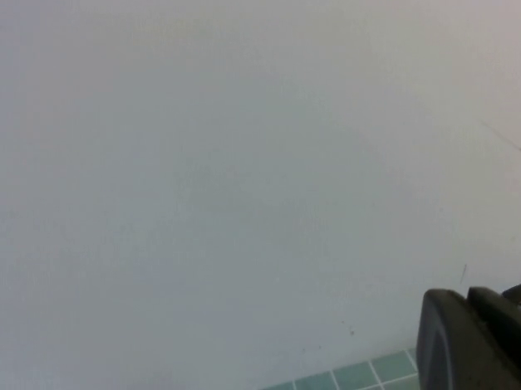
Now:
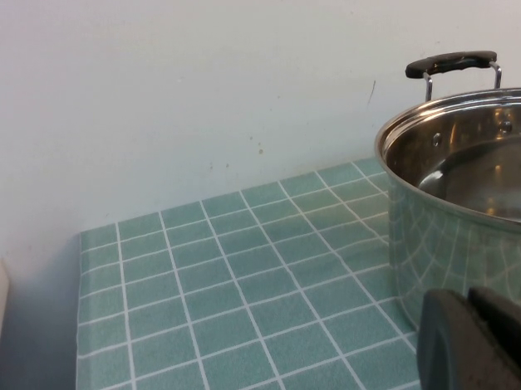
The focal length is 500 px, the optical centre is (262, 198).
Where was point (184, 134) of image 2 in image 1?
[279, 323]
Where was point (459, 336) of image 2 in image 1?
on the gripper
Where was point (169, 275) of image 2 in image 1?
out of view
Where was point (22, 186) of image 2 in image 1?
[135, 374]
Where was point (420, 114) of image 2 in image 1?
hidden
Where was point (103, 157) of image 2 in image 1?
[205, 346]
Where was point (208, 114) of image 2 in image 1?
[302, 304]
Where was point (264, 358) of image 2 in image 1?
out of view
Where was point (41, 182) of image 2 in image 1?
[150, 370]
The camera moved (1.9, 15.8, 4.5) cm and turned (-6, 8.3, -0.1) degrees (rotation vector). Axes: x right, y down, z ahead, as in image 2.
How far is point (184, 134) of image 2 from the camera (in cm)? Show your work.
Match in image 1: (279, 323)
Lens distortion: small
With the camera's turn undone = (279, 323) rotated by (6, -8.3, 0.1) degrees = (206, 269)
Disparity in y = 269 - 134 = 135 px
Pixels from centre = 269 - 198 = 71 px
Depth = (focal length * move down - pixels from centre * move ahead) / disparity = (500 * 15.8 - 71 * 4.5) / 135 = (7900 - 319.5) / 135 = 7580.5 / 135 = 56.2 cm
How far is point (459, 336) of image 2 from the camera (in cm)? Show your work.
Match in image 1: it moves with the camera, so can't triangulate
Depth by eye: about 8.8 cm
